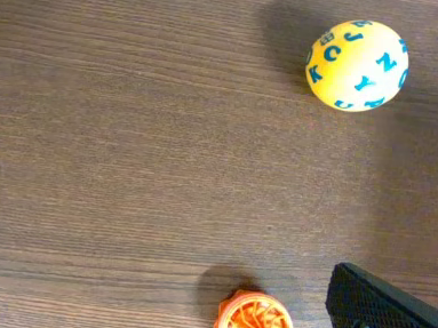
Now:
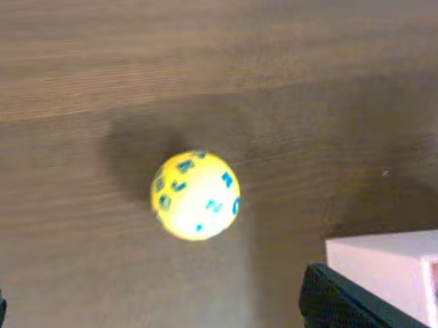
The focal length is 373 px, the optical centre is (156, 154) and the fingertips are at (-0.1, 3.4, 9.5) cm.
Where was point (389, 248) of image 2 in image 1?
out of view
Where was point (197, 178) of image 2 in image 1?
[375, 33]
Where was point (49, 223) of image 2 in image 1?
[195, 66]
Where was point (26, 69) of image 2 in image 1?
out of view
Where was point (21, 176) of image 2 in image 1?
[177, 16]
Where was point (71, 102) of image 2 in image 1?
out of view
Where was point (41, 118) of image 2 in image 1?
out of view
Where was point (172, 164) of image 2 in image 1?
[345, 21]
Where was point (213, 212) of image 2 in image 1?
[383, 69]
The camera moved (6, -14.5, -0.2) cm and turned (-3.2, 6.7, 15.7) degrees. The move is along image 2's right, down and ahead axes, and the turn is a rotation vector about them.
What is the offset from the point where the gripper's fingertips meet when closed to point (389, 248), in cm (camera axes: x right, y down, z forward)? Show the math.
Same point in image 1: out of view, so can't triangulate
Depth by eye: about 27.4 cm
Right of the camera: about 17.4 cm
Down from the camera: about 7.0 cm
From the fingertips = (right, down, depth) - fingertips = (17.4, 7.0, 27.4) - (-0.1, 3.4, 9.5) = (17.5, 3.6, 17.9) cm
Would closing now pinch that exact spot? no
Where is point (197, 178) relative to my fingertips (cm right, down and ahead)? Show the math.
Same point in image 1: (375, 33)
Lens distortion: small
With the camera's turn undone = (375, 33) rotated by (3.2, -6.7, -15.7) degrees = (283, -31)
Shift in y = -31 - 178 = -209 px
Pixels from centre = -31 - 154 = -185 px
Depth = (focal length * move down - pixels from centre * move ahead) / shift = (373 * (-14.5) - (-185) * (-0.2)) / (-209) = (-5408.5 - 37) / (-209) = -5445.5 / (-209) = 26.1 cm
Right of the camera = (x - centre x) * depth / focal length = (197 - 156) * 26.1 / 373 = 2.9 cm
Down from the camera = (y - centre y) * depth / focal length = (178 - 154) * 26.1 / 373 = 1.7 cm
From the fingertips = (right, down, depth) - fingertips = (2.9, 1.7, 26.1) - (-0.1, 3.4, 9.5) = (3.0, -1.7, 16.6) cm
Would closing now pinch that exact spot? no
